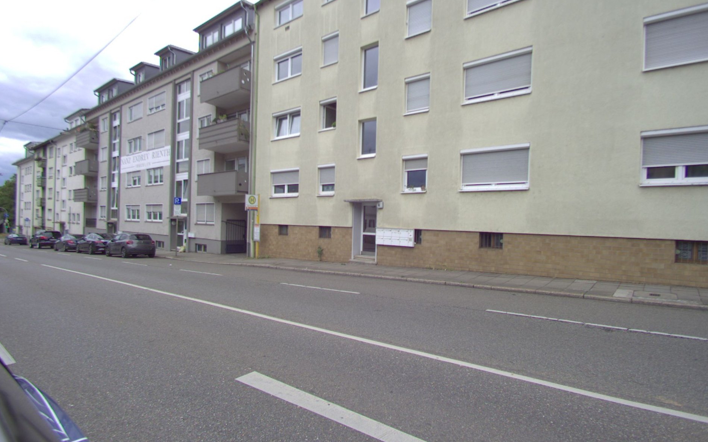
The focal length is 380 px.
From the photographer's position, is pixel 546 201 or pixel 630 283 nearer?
pixel 630 283

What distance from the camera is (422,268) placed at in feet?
45.4

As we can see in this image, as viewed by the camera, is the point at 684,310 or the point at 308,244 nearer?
the point at 684,310

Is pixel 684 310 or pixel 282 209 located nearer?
pixel 684 310

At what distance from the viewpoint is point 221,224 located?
22.5 m

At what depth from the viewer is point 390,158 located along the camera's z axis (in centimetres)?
1476

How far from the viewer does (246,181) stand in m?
20.5

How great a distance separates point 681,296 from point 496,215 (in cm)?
495

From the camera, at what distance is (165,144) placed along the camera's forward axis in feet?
89.9

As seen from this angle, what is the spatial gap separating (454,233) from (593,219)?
13.3 feet

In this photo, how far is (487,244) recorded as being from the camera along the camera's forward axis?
12.6 metres

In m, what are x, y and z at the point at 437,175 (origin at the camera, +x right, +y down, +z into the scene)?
(3.00, -1.57, 13.46)

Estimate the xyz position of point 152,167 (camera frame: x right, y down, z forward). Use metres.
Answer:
(-15.56, -4.03, 28.73)

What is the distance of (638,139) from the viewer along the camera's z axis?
32.6ft

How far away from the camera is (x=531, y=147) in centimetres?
1153

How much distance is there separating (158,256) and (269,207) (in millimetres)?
9814

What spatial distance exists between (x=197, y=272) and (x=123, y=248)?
10.4 meters

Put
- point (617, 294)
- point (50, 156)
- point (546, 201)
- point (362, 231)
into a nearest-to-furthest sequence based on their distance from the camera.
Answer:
point (617, 294) < point (546, 201) < point (362, 231) < point (50, 156)

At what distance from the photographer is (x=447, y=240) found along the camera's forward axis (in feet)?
43.5

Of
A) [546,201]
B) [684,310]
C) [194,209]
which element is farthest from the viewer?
[194,209]

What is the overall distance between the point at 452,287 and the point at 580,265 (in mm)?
3682

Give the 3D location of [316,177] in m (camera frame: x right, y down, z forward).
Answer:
(-1.72, -1.97, 17.32)

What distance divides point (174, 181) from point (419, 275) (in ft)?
69.0
